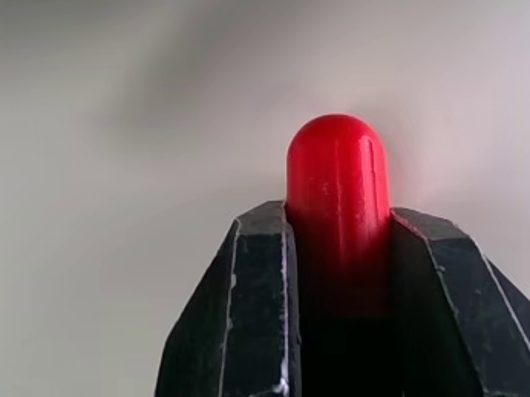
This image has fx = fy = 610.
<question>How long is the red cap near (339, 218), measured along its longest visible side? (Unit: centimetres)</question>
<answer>~3 centimetres</answer>
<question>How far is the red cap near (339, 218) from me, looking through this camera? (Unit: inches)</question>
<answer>~4 inches</answer>
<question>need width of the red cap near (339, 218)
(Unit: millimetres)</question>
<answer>~15 millimetres</answer>
